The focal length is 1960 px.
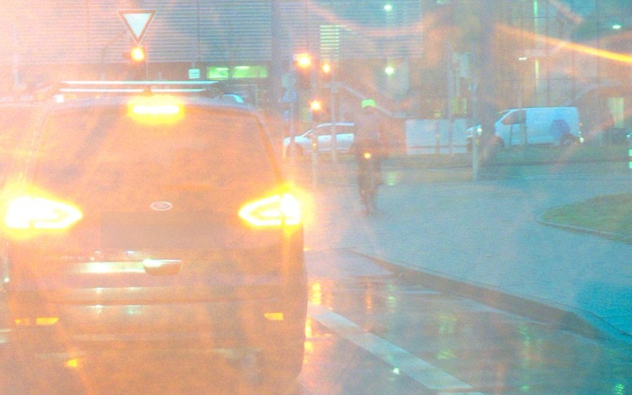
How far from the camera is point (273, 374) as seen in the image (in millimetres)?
10714

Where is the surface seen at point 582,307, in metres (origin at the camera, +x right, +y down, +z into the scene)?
(2.23, 0.92, 16.43)

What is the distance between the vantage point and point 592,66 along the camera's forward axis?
17257mm

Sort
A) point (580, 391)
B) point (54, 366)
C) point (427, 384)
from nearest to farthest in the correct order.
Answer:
1. point (54, 366)
2. point (427, 384)
3. point (580, 391)

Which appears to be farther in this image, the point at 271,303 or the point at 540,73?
the point at 540,73

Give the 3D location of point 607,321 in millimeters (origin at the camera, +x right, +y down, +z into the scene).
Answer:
(2563, 1080, 17246)

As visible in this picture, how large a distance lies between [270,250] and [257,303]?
0.99 ft

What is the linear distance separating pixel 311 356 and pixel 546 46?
23.9 ft

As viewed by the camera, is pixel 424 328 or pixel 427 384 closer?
pixel 424 328

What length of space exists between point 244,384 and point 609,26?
769 centimetres

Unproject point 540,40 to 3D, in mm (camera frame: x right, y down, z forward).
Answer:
(1974, -1375, 17233)

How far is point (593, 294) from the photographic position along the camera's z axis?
17253 millimetres

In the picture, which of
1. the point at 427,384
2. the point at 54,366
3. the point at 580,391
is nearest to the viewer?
the point at 54,366

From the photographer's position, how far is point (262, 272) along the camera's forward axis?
10.7 meters

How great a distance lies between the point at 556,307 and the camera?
17.2m

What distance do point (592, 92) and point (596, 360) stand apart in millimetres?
2345

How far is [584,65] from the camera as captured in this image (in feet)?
56.8

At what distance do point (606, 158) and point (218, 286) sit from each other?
7.42 metres

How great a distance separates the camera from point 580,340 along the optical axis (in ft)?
57.0

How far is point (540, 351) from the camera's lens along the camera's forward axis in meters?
17.3

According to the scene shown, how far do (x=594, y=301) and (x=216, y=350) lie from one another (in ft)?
22.3

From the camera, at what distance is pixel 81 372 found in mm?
10960

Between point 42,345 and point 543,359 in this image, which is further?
point 543,359
